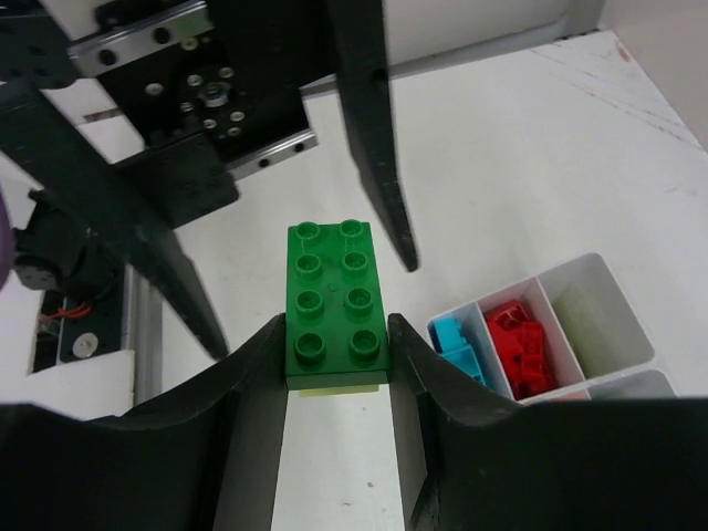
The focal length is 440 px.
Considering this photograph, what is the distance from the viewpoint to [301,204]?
570 mm

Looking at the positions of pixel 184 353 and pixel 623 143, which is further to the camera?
pixel 623 143

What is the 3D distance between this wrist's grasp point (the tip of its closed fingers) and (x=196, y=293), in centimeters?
7.4

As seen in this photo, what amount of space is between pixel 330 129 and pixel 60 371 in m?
0.46

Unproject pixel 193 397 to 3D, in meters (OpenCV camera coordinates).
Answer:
(-0.030, 0.024, 0.081)

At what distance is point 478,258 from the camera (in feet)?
1.66

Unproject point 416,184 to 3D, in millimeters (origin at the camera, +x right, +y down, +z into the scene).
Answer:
(77, -108, 562)

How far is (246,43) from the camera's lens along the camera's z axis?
0.533 ft

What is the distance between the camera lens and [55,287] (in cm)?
47.0

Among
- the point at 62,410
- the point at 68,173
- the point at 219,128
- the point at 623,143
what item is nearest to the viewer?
the point at 68,173

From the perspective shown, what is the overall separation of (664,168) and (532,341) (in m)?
0.33

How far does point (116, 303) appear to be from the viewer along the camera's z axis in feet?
1.73

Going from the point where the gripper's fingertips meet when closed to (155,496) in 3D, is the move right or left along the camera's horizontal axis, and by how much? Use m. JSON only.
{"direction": "left", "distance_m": 0.020}

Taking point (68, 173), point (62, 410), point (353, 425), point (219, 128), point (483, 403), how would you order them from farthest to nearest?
point (62, 410), point (353, 425), point (219, 128), point (68, 173), point (483, 403)

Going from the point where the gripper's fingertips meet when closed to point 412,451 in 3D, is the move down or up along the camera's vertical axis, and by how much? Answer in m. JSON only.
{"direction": "down", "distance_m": 0.017}

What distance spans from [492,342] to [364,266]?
0.25 metres

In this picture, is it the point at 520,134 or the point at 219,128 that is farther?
the point at 520,134

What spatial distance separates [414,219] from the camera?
538 mm

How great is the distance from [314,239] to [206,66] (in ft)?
0.28

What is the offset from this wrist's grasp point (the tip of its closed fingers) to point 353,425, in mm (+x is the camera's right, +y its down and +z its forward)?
(2, 138, 288)

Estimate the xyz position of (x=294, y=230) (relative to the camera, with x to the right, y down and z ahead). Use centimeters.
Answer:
(-2.3, -1.4, 16.4)

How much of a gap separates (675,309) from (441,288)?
0.24m

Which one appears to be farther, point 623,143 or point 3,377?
point 623,143

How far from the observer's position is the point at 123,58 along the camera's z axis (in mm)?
153

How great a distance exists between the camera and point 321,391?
0.14 metres

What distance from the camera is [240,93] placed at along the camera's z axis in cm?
17.9

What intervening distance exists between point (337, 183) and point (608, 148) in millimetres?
349
